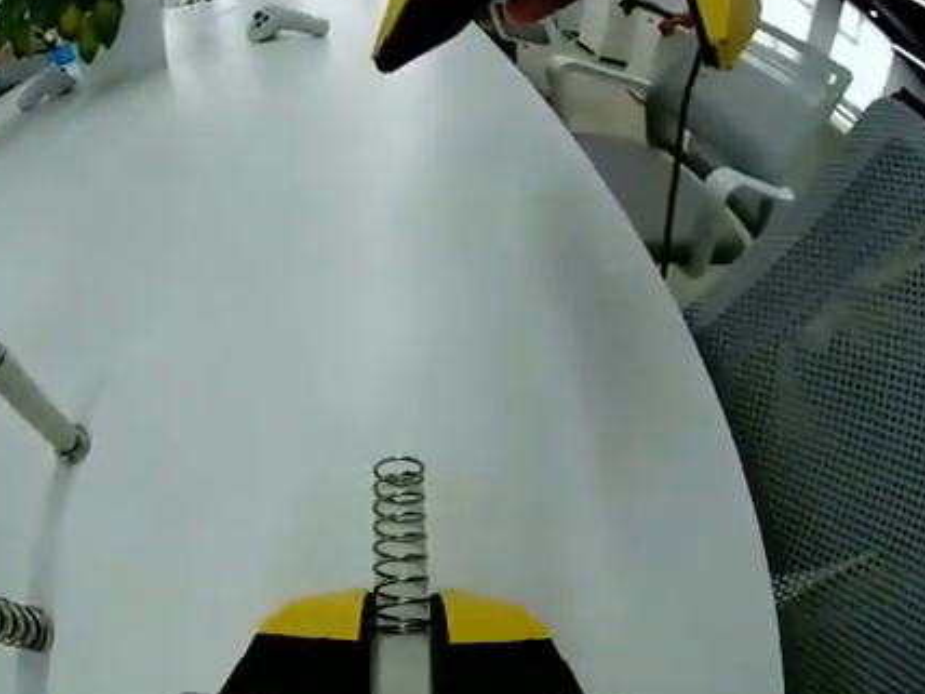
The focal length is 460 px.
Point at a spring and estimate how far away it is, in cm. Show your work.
Position in the image: (400, 498)
Edges: (375, 545), (427, 544)
Size in pixels = sqrt((427 - 375)^2 + (545 - 544)^2) = 52 px
Physical size: about 1.6 cm
Depth = focal length * physical size / size in pixels = 460 * 1.6 / 52 = 14.2 cm
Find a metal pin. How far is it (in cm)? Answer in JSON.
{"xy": [68, 437], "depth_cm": 13.5}
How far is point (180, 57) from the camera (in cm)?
50.0
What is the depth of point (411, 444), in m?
0.15
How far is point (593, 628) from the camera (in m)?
0.12
